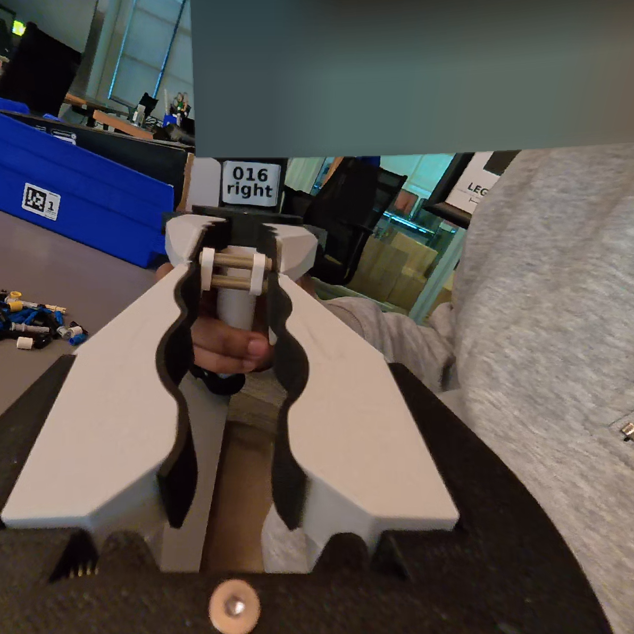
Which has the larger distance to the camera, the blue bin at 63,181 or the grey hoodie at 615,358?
blue bin

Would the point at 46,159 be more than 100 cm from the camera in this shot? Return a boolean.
False

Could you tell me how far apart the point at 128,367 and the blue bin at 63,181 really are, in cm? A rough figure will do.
44

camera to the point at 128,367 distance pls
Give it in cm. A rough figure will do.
9

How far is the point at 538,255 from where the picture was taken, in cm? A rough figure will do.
25

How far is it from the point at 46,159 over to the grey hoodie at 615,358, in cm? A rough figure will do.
49

